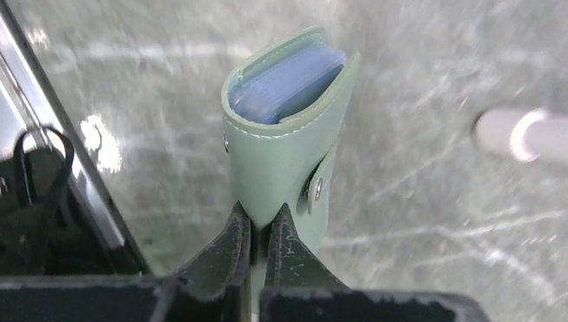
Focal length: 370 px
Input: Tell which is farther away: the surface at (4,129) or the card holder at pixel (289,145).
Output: the surface at (4,129)
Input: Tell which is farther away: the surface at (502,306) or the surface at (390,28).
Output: the surface at (502,306)
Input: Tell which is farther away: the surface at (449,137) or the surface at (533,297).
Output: the surface at (533,297)
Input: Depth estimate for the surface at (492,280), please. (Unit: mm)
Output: 331 millimetres
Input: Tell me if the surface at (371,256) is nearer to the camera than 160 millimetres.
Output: no
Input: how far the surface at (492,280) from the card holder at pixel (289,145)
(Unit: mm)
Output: 305 millimetres
